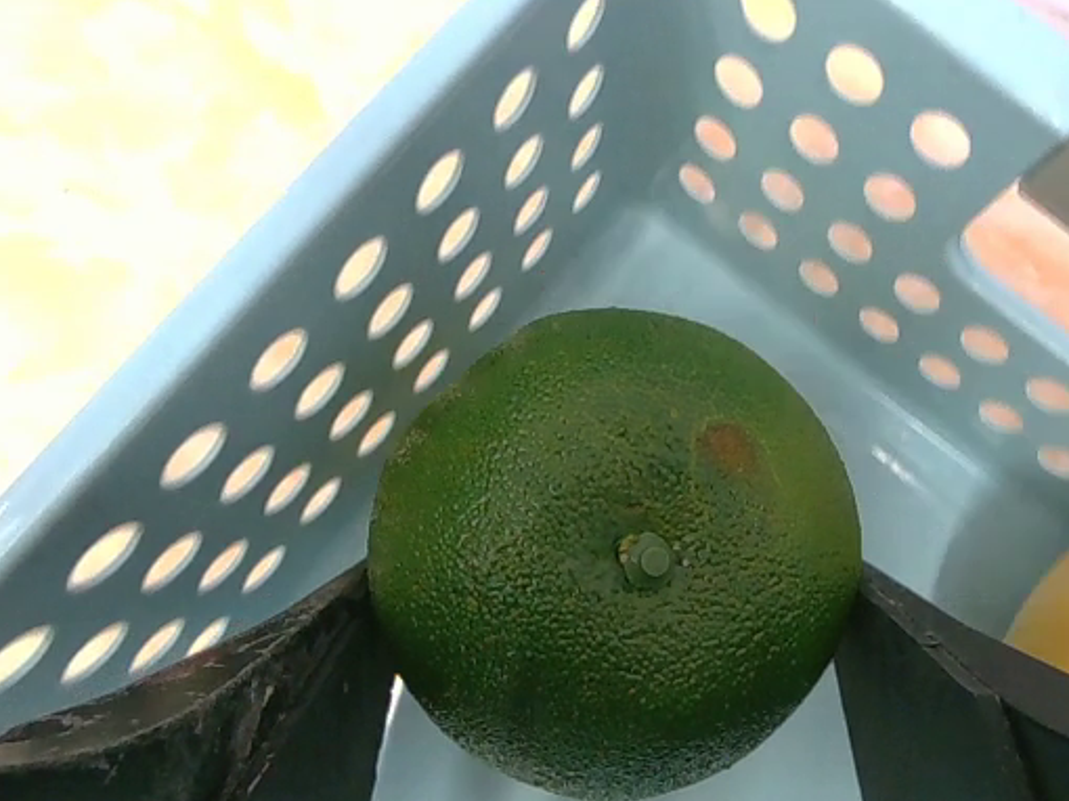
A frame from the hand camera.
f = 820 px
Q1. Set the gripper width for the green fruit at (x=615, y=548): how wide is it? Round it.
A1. 7 cm

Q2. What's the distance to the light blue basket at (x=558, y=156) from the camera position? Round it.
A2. 13 cm

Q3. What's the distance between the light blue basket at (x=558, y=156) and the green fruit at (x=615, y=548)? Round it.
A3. 7 cm

